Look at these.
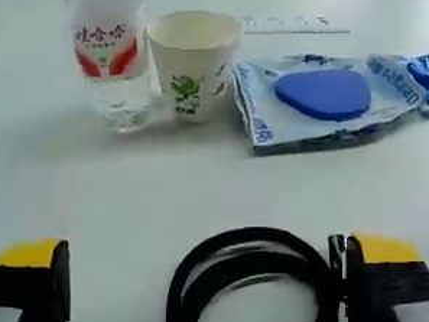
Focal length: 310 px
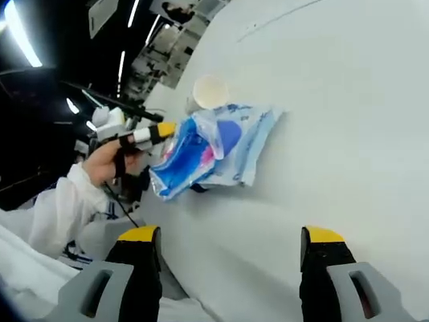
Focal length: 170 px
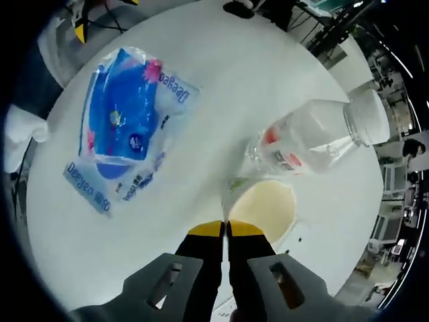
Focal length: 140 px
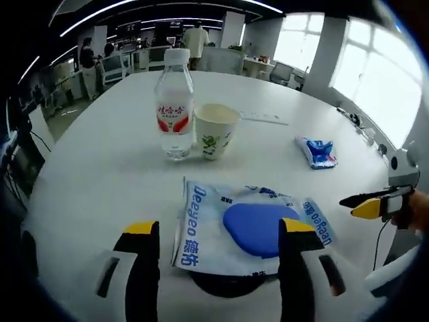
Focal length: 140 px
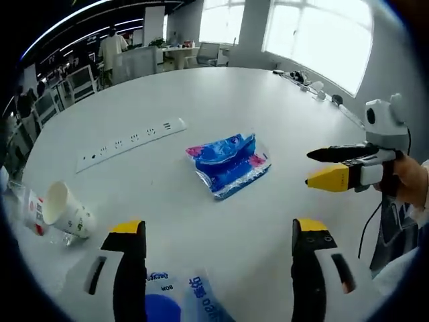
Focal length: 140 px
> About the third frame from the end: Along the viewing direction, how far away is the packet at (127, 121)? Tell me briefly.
Depth: 0.133 meters.
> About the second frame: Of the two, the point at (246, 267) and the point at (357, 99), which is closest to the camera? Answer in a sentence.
The point at (357, 99) is nearer the lens.
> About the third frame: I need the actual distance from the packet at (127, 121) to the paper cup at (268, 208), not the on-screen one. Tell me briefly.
Just about 0.173 meters.
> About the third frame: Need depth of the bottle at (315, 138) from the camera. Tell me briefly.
About 0.082 meters from the camera.
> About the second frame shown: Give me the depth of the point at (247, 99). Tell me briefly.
Estimated at 0.252 meters.
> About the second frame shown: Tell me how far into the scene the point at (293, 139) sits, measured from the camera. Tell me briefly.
Somewhere near 0.164 meters.
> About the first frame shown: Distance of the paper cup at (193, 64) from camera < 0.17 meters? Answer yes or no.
No.
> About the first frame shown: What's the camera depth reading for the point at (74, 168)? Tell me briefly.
Roughly 0.226 meters.
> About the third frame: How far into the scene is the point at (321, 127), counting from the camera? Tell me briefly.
About 0.078 meters.
